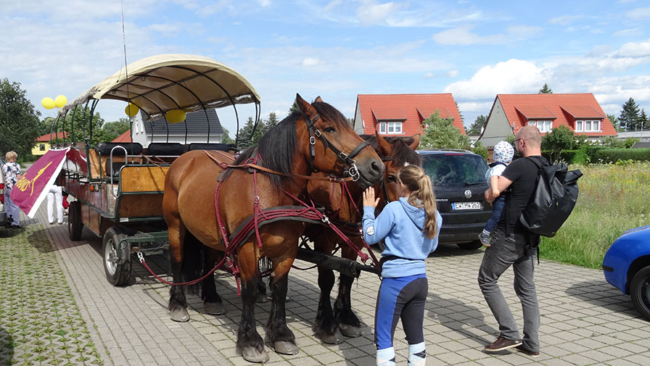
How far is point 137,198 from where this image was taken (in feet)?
21.2

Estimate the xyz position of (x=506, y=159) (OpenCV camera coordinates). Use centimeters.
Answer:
(180, -23, 493)

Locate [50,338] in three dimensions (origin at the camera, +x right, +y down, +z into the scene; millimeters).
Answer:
(-2595, 1467, 4691)

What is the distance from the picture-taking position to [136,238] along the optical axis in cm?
627

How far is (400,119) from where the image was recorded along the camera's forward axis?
178 feet

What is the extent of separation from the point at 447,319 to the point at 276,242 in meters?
2.29

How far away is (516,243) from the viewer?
164 inches

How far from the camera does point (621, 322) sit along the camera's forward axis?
16.6 ft

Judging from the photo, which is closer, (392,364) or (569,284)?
(392,364)

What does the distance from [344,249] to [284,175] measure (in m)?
1.14

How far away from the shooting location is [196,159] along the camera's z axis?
550 centimetres

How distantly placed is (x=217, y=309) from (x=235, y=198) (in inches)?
71.2

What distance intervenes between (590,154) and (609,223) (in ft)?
99.0

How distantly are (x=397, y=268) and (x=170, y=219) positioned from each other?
3285 mm

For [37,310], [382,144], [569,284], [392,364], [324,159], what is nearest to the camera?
[392,364]

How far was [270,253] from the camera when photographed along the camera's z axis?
4145 millimetres

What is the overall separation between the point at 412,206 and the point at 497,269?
1524 millimetres

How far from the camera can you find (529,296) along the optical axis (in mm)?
4262

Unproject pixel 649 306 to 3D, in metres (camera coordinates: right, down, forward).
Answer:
(3.31, 1.26, 5.06)

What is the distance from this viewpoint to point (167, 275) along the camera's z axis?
7.28 m

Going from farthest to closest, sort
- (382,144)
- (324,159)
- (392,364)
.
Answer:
(382,144)
(324,159)
(392,364)

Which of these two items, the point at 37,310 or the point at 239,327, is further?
the point at 37,310

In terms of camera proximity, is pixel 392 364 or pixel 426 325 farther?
pixel 426 325
